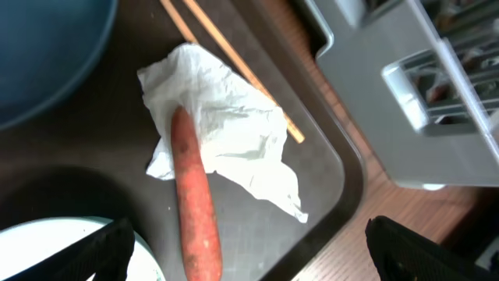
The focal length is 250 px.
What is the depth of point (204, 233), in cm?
17.7
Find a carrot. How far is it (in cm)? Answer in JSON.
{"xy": [201, 252], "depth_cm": 17.5}
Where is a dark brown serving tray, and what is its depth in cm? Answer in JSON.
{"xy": [96, 135], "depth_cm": 18.4}
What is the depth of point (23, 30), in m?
0.171
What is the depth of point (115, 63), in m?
0.188
